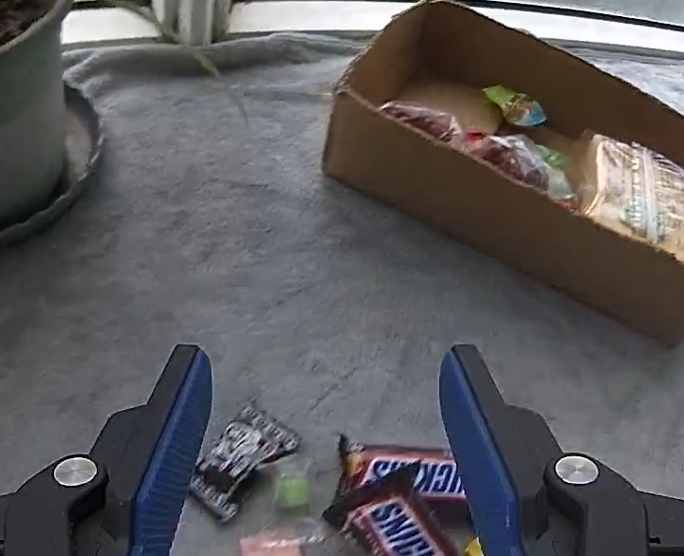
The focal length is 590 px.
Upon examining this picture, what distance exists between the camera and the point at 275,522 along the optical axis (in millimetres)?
222

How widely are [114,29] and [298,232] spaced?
223 mm

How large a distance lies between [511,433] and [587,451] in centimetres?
20.6

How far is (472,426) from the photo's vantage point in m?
0.097

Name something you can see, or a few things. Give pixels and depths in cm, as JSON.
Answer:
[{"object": "black-and-white packet", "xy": [238, 456], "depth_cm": 22.8}, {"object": "open cardboard box", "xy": [489, 200], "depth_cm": 29.8}, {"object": "small green candy", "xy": [290, 491], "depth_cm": 22.2}]

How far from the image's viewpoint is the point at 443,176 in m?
0.302

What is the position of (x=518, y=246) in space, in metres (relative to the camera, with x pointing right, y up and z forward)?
(0.098, 0.016, 0.313)

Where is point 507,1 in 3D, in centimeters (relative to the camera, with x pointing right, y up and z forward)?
(16.3, 26.4, 50.5)

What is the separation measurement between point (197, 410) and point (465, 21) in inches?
15.16

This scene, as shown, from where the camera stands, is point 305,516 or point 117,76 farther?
point 117,76

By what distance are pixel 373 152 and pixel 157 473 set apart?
258 millimetres

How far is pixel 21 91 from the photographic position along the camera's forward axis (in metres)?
0.221

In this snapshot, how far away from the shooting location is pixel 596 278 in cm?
30.2

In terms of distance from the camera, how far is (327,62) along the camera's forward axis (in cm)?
42.6

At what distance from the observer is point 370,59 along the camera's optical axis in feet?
1.114

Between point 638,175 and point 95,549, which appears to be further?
point 638,175

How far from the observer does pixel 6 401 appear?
225 millimetres
